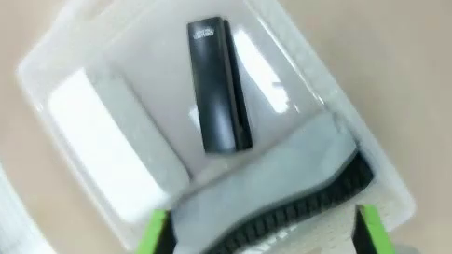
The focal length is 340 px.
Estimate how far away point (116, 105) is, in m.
0.272
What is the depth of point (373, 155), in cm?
22.2
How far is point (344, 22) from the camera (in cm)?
28.8
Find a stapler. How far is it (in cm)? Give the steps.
Location: (219, 87)
Edge pixels: (205, 18), (229, 153)
Size in the image = sqrt((229 - 205)^2 + (153 - 18)^2) = 137 px
Real size: about 11.1 cm
Depth = focal length * real size / size in the image = 340 * 11.1 / 137 = 27.5 cm
